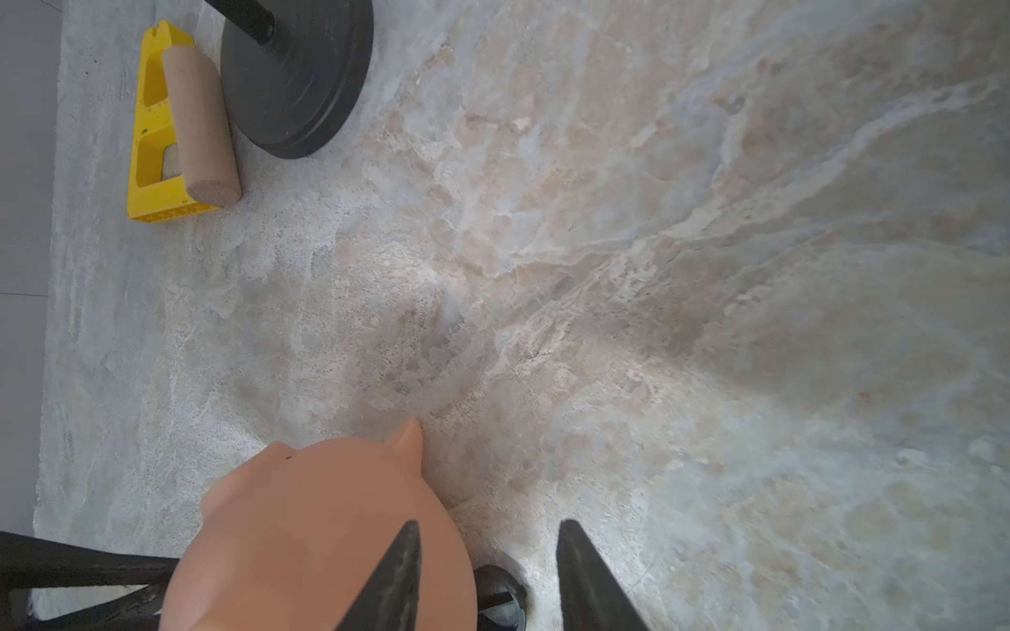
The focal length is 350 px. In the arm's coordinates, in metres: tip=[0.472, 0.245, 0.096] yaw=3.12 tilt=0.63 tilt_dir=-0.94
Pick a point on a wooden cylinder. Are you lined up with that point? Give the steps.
Wooden cylinder: pixel (201, 130)
Where the gripper would land if lowered vertically: (557, 455)
Gap right in the picture: about -0.230 m
Gap up in the picture: about 0.179 m
Picture right, in the arm's axes = (cos(yaw), sin(yaw)) = (cos(3.12), sin(3.12)) = (-1.000, 0.022)
Picture up, in the arm's axes = (-sin(yaw), cos(yaw)) = (-0.022, -1.000)
Move = gap right * picture right + gap up * picture up = -0.230 * (-1.000, 0.022) + 0.179 * (-0.022, -1.000) = (0.226, -0.184) m
Goal = tip + move = (0.472, 0.245) + (0.226, -0.184) = (0.698, 0.061) m
Distance to move = sqrt(0.226^2 + (-0.184)^2) = 0.291 m
Lined up (within 0.02 m)? 0.291 >= 0.02, so no
